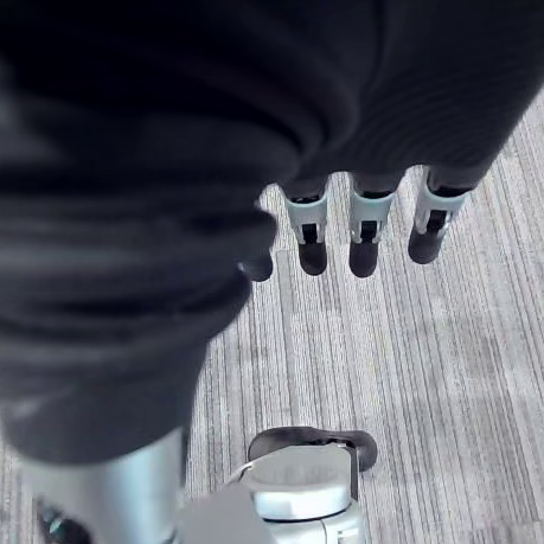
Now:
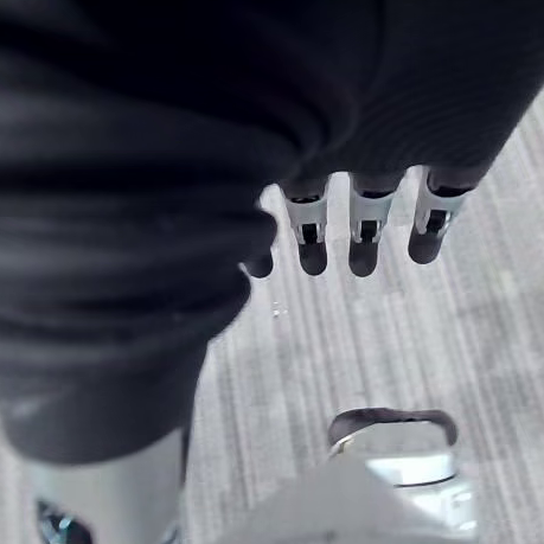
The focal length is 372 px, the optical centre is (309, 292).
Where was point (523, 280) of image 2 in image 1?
[451, 308]
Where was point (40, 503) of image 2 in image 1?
on the gripper
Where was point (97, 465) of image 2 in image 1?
on the gripper
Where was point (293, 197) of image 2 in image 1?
on the gripper
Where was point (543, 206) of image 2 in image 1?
[477, 241]
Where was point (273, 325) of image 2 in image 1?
hidden
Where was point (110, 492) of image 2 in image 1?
on the gripper
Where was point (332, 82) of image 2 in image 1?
on the gripper
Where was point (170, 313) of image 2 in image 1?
on the gripper
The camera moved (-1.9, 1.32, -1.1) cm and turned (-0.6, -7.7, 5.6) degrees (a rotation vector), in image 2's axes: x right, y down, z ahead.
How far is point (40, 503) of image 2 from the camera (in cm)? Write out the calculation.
Same point in image 1: it moves with the camera, so can't triangulate
Depth: about 7.8 cm
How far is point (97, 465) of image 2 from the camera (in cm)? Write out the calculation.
Same point in image 1: it moves with the camera, so can't triangulate
Depth: about 6.9 cm
